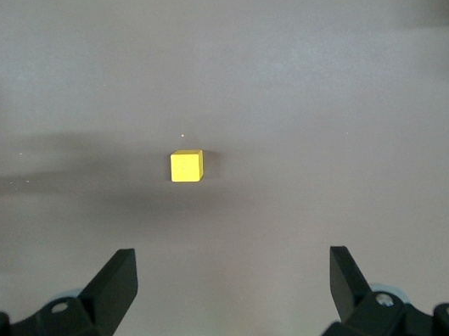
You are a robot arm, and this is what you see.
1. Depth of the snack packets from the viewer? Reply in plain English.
The camera can't see the snack packets from here.
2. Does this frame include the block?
yes
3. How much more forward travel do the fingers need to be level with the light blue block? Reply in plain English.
I don't see any light blue block in this image.
